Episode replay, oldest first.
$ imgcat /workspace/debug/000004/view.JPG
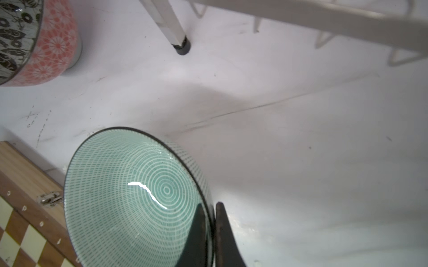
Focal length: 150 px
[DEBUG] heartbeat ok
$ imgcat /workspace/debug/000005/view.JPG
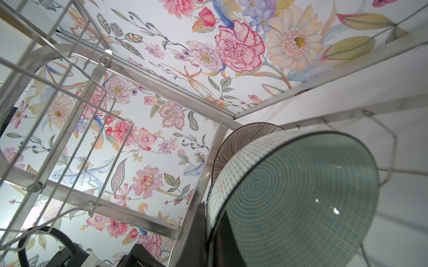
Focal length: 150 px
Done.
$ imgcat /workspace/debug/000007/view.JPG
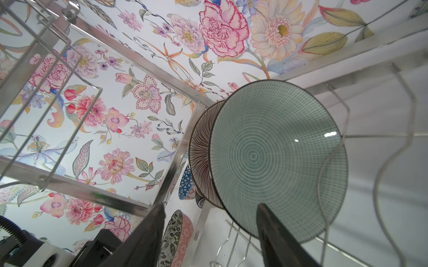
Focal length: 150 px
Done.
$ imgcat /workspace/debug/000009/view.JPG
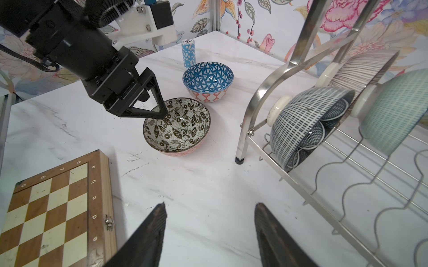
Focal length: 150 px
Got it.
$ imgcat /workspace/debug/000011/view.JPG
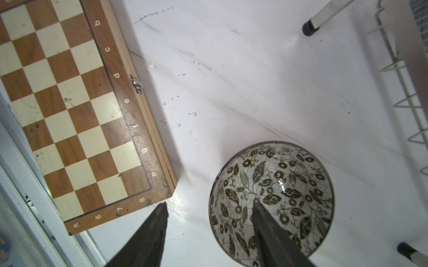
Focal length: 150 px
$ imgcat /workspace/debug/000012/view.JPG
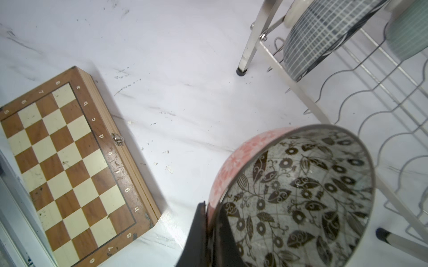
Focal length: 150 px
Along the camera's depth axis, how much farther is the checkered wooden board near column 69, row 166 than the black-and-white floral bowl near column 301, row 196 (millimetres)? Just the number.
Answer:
68
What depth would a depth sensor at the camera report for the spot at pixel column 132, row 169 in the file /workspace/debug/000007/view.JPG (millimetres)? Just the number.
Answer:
724
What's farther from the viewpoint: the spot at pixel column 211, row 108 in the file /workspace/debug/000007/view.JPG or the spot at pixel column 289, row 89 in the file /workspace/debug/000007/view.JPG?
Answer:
spot at pixel column 211, row 108 in the file /workspace/debug/000007/view.JPG
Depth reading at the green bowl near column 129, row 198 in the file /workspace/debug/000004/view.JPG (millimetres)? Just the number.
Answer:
130
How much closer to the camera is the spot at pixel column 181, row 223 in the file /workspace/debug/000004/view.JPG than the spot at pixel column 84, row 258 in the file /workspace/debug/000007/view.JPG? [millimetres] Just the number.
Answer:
128
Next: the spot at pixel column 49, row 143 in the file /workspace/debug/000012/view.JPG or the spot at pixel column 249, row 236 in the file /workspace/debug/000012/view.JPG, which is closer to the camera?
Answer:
spot at pixel column 249, row 236 in the file /workspace/debug/000012/view.JPG
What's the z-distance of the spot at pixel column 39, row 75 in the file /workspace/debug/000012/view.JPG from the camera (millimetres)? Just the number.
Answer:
245
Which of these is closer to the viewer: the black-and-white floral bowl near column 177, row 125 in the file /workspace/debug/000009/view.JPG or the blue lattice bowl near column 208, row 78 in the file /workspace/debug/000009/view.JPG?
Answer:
black-and-white floral bowl
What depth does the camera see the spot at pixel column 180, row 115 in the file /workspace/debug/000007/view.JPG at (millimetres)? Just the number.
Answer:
795
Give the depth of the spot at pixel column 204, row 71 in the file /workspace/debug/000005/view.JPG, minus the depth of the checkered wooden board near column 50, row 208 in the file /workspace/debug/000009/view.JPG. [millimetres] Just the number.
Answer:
331
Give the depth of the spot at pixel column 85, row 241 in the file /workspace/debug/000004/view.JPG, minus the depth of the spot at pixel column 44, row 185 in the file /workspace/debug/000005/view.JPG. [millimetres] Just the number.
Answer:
-69
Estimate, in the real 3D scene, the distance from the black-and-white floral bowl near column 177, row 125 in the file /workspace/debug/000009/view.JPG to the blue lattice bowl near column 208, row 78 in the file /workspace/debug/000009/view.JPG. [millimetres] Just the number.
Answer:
158
